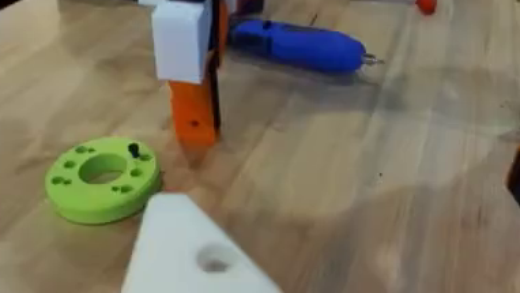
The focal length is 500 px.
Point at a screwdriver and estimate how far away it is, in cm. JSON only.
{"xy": [321, 51], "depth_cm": 54.4}
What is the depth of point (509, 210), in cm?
40.1
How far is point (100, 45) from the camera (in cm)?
61.7
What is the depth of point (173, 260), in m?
0.131
